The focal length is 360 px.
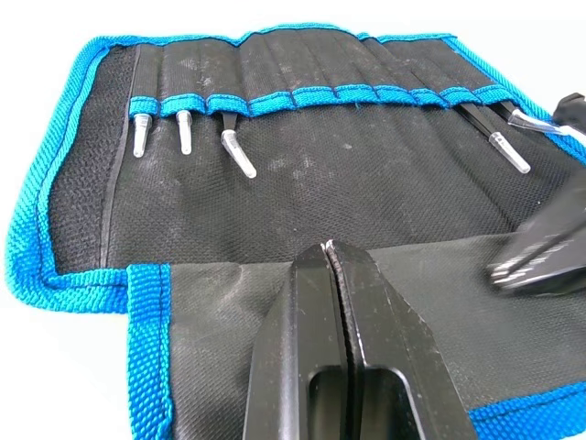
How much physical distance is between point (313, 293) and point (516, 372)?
0.062 metres

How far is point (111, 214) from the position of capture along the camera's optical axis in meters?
0.109

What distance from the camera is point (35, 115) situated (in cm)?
14.7

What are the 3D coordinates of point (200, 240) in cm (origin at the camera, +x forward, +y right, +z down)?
(10.8, -2.7, 0.6)

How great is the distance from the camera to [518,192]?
14.4cm

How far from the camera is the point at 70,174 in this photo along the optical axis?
119 millimetres

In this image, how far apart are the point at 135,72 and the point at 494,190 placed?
166 millimetres

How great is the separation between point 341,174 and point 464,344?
0.072 metres

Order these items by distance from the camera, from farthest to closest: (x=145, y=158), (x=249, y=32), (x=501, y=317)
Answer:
(x=249, y=32), (x=145, y=158), (x=501, y=317)

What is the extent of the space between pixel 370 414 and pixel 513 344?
59mm

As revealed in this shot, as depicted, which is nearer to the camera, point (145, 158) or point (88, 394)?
point (88, 394)

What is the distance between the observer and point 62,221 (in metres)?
0.106

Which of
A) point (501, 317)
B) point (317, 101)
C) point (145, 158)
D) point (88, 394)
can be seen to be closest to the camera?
point (88, 394)

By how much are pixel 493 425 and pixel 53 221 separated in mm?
128

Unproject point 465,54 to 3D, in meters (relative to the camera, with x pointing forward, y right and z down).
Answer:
(0.220, 0.107, -0.102)

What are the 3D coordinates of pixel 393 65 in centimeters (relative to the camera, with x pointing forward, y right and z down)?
(20.1, 5.6, -8.6)

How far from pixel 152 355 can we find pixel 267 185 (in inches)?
2.77

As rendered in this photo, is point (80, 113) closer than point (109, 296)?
No

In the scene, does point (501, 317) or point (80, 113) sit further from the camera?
point (80, 113)

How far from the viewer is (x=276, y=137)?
14.9 centimetres

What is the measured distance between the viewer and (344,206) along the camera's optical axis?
12.9 centimetres

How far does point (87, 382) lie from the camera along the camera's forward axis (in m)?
0.078

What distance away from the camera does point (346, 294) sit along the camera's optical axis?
0.071 metres
